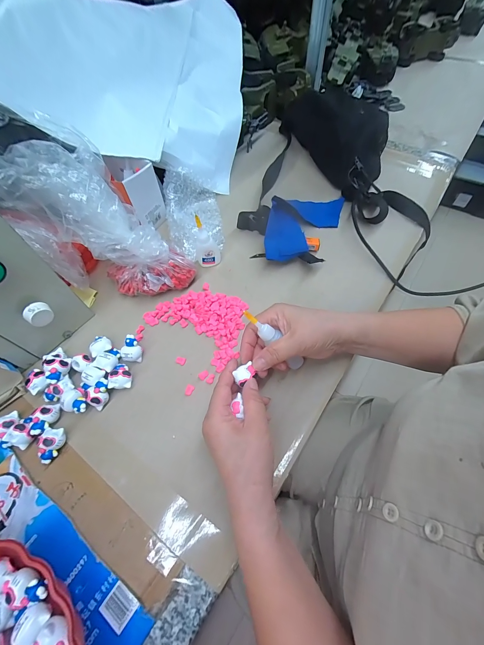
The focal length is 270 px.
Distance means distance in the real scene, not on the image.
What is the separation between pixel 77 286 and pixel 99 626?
35.5cm

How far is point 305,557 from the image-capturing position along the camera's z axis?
35.1 centimetres

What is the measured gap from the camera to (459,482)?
18.5 cm

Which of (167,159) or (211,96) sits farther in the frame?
(211,96)

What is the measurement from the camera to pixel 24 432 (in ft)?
0.951

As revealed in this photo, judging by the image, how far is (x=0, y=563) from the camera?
227 millimetres

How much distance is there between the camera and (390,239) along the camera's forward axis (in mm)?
481

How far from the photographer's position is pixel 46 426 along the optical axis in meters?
0.298

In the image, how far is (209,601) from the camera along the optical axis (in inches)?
9.44

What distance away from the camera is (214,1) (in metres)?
0.592

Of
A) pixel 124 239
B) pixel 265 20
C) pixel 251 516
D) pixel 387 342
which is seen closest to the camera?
pixel 251 516

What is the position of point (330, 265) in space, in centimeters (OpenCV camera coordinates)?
(14.2, -9.2, 43.4)

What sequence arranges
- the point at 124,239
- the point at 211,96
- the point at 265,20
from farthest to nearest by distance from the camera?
the point at 265,20
the point at 211,96
the point at 124,239

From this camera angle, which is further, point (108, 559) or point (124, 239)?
point (124, 239)

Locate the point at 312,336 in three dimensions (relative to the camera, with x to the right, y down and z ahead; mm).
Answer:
(74, 14, 283)

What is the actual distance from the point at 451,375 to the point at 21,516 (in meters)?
0.424

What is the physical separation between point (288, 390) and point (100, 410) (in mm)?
222

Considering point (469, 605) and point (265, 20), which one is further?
point (265, 20)

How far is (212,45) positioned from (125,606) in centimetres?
90.4

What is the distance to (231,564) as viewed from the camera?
251mm

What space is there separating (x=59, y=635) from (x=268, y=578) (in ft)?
0.523

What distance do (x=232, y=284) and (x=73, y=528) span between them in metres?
0.329

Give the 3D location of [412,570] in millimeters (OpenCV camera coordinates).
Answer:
(110, 160, 175)
